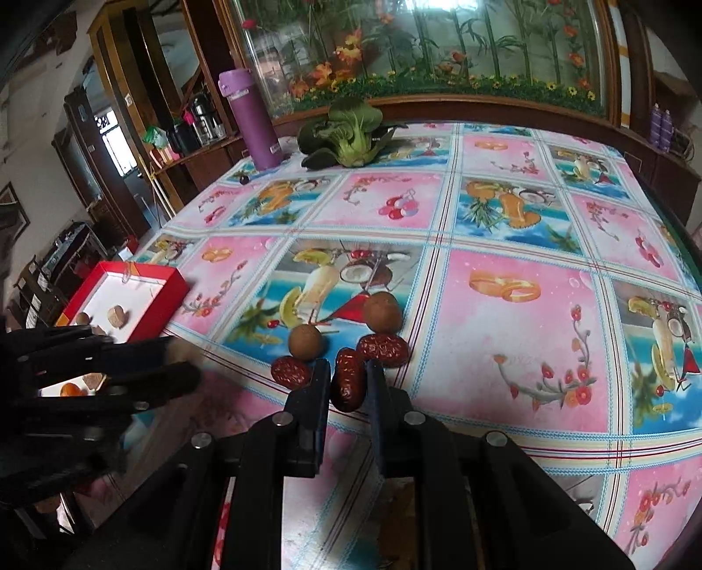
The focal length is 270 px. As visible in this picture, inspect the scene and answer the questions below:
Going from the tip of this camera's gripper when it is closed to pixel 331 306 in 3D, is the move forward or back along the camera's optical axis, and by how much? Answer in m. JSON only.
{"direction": "forward", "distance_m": 0.061}

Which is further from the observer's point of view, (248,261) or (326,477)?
(248,261)

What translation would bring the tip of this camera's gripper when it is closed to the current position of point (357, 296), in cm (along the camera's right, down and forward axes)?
(0.6, -3.7, 6.2)

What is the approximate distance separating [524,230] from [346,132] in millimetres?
258

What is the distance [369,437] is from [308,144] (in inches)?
14.44

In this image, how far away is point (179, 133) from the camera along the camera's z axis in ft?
3.940

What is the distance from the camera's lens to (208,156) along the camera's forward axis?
1260mm

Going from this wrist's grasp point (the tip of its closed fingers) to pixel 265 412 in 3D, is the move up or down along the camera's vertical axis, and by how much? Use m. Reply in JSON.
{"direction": "down", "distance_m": 0.032}

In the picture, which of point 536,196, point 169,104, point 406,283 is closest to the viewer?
point 406,283

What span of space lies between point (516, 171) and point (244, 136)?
0.464 meters

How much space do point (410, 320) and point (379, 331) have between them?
0.027 metres

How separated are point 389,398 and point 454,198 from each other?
9.06 inches

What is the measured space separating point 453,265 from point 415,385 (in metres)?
0.096

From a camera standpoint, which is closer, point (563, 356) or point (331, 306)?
point (563, 356)

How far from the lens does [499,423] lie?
0.111 m

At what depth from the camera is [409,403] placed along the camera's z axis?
0.090 metres

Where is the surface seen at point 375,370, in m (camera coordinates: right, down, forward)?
(0.011, 0.030, 0.108)

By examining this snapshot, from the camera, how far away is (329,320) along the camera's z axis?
0.599 feet

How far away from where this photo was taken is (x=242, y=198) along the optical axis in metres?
0.385

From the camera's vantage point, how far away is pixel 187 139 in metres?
1.269

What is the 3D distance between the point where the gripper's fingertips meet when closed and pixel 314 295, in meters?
0.085

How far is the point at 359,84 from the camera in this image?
3.188 ft

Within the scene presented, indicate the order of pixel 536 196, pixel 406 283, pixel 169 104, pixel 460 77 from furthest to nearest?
pixel 169 104
pixel 460 77
pixel 536 196
pixel 406 283

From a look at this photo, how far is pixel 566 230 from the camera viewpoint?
0.186m

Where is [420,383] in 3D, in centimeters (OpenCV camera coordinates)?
(3.9, 4.7, 13.8)

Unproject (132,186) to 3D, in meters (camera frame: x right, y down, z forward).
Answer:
(-3.426, -1.757, 3.006)
